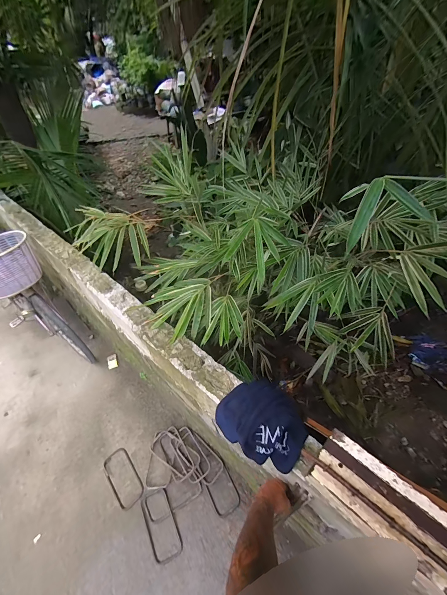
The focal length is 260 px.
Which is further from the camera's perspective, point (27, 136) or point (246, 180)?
point (27, 136)

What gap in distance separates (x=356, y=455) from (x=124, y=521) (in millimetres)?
1179

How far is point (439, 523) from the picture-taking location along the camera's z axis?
18.35 inches

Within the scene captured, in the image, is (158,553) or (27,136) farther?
(27,136)

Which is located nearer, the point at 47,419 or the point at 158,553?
the point at 158,553

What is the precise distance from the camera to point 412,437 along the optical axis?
4.755ft

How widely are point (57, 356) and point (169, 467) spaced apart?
1.084m

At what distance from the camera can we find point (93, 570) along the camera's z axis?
107.5cm

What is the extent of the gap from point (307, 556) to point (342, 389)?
0.978 metres

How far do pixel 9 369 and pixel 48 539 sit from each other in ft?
3.477

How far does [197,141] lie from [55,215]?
4.011 feet

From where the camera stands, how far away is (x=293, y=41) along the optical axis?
1289 mm

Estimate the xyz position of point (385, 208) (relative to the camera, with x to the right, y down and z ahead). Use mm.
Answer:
(527, -291, 844)

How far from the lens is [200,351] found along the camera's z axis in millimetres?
807

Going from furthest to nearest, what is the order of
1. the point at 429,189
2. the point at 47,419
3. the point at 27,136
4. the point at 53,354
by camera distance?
the point at 27,136, the point at 53,354, the point at 47,419, the point at 429,189

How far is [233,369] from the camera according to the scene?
41.82 inches

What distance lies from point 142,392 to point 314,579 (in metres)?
1.128

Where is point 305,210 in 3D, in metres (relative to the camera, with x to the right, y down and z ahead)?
(0.387, -0.406, 1.216)

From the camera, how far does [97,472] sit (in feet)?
4.287

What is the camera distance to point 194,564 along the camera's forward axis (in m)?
1.048

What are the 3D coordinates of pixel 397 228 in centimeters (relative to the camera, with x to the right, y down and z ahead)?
(54.6, -21.8, 81.2)

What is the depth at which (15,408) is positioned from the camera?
155.8cm

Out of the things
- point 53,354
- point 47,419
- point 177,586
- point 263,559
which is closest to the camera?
point 263,559
